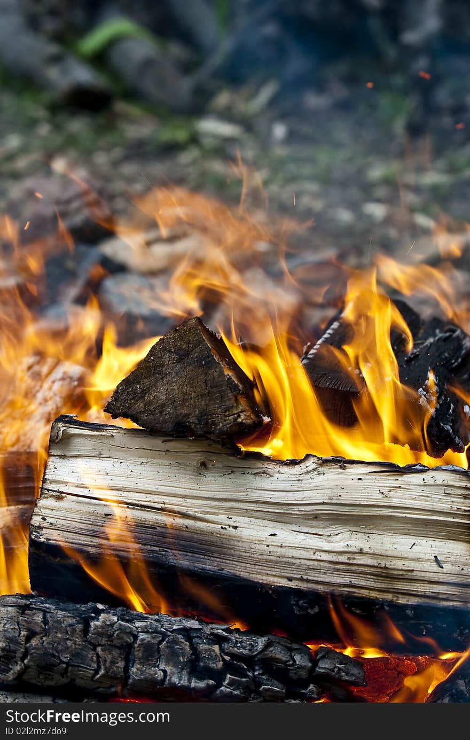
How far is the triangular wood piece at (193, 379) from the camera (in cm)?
148.4
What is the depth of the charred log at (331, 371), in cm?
152.5
